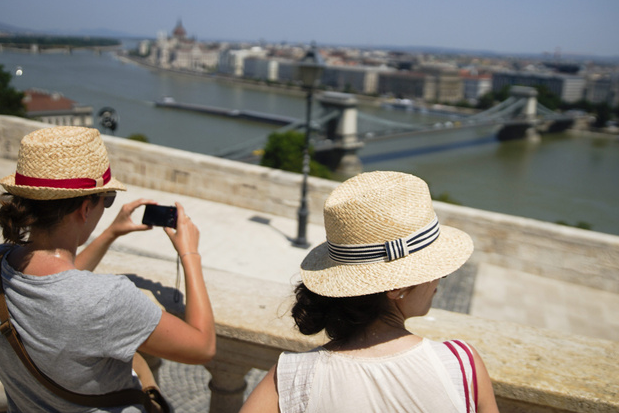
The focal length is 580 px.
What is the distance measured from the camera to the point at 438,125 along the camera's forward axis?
43.8 meters

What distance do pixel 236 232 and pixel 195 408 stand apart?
2183mm

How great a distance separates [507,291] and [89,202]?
4386mm

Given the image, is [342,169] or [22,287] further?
[342,169]

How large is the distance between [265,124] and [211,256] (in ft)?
155

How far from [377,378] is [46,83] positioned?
156 feet

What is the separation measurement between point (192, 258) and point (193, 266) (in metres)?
0.03

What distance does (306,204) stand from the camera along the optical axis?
5.42 meters

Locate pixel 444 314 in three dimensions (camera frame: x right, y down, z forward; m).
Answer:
(0.30, 0.24, 1.29)

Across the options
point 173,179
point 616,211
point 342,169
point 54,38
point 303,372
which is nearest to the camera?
point 303,372

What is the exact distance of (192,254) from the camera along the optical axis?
1.05 meters

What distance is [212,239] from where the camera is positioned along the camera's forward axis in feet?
17.2

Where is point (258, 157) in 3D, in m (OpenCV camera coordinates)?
(-2.96, -2.84, 33.59)

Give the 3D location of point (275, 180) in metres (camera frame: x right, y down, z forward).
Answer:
(-0.34, -0.26, 5.80)

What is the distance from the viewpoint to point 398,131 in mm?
42990

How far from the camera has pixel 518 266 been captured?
507cm

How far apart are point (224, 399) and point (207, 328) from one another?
429mm

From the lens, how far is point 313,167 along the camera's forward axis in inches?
867

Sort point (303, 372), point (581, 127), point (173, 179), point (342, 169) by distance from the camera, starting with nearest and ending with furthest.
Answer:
point (303, 372) → point (173, 179) → point (342, 169) → point (581, 127)

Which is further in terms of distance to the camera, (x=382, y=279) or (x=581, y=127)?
(x=581, y=127)

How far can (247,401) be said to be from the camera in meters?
0.76

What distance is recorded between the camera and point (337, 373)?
29.0 inches

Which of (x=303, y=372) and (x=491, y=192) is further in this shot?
(x=491, y=192)
